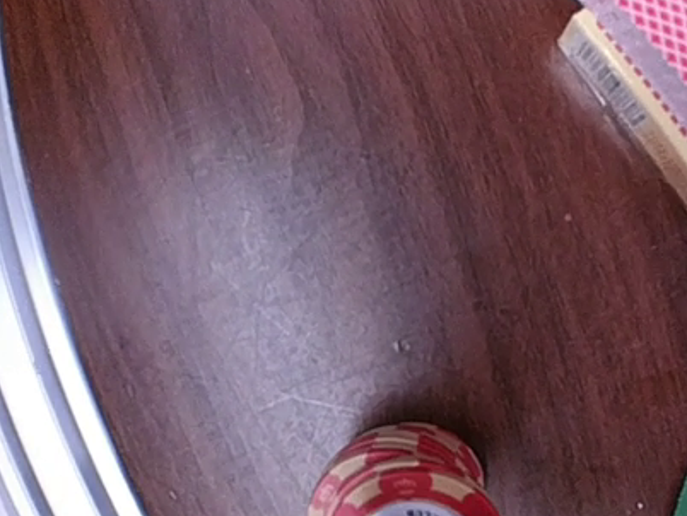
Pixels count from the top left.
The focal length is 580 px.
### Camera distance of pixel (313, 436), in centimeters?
About 16.1 centimeters.

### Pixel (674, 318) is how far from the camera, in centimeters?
Roughly 14.2 centimeters.

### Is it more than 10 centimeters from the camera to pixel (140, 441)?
Yes.

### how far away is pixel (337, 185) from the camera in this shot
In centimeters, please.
The camera is 15.9 centimeters from pixel (337, 185).

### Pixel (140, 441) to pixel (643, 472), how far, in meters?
0.154 meters or so.

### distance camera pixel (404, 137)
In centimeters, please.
About 15.5 centimeters from the camera.

